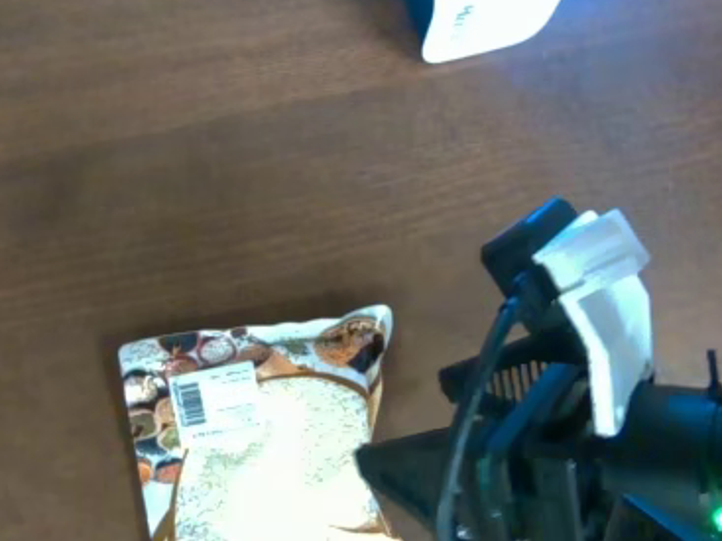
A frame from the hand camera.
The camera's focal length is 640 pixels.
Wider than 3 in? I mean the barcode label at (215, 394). No.
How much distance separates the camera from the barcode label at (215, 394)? 14.1 in.
